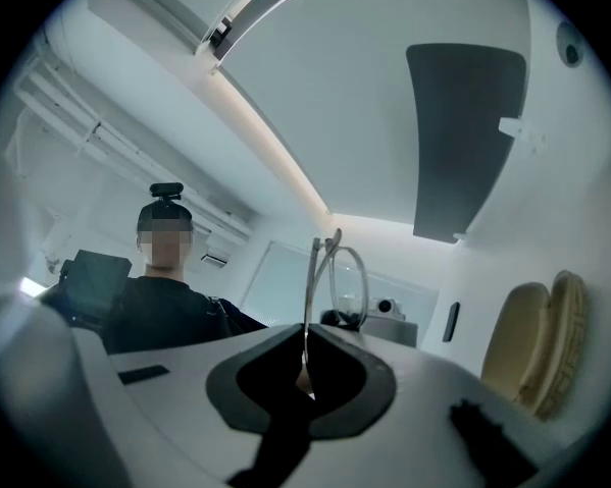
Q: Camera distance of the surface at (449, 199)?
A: Approximately 40.6cm.
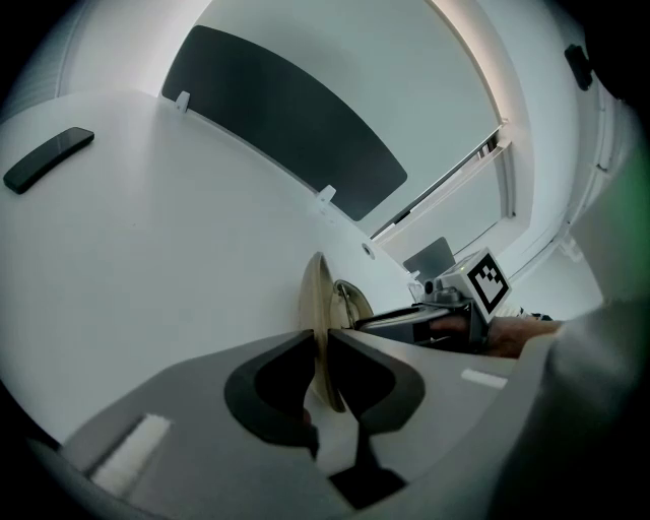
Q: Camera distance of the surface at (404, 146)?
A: Approximately 49.7cm.
